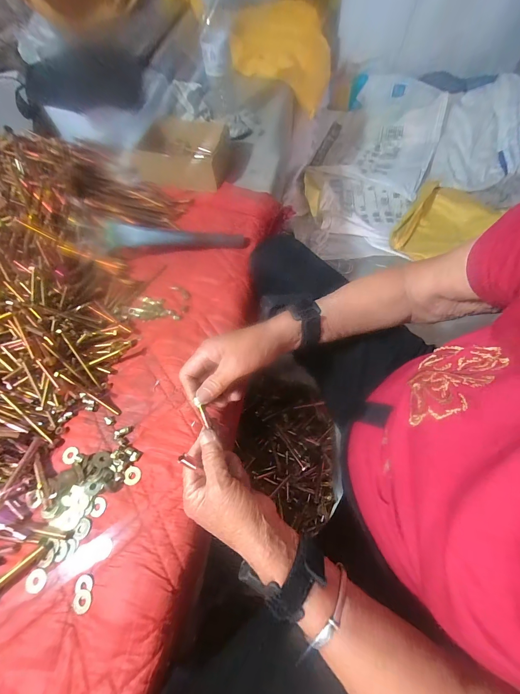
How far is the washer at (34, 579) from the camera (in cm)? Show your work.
Endpoints: (35, 568), (35, 594)
Physical size ≈ 2.9 cm
Size in pixels = 594 − 568 = 26 px
Focal length ≈ 280 px
Depth = focal length × physical size / size in pixels = 280 × 2.9 / 26 = 31.2 cm
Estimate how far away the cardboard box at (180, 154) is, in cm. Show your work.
Endpoints: (129, 155), (230, 155)
Physical size ≈ 22.6 cm
Size in pixels = 230 − 129 = 101 px
Depth = focal length × physical size / size in pixels = 280 × 22.6 / 101 = 62.7 cm
